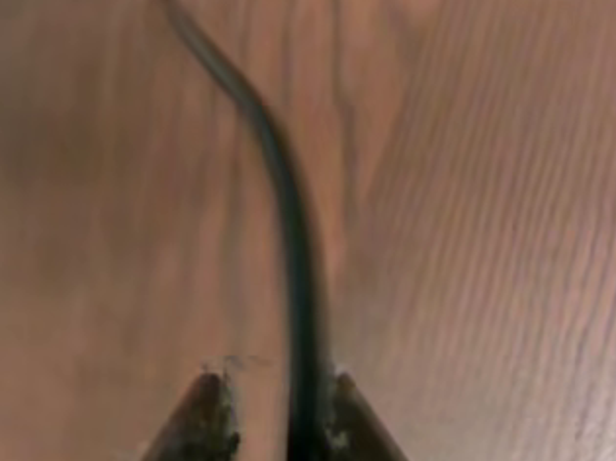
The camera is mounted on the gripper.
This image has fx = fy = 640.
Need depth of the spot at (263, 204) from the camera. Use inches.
about 9.4 in
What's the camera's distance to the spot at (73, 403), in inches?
about 9.5 in
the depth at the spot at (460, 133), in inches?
about 9.2 in
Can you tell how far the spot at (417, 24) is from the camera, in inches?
about 9.4 in
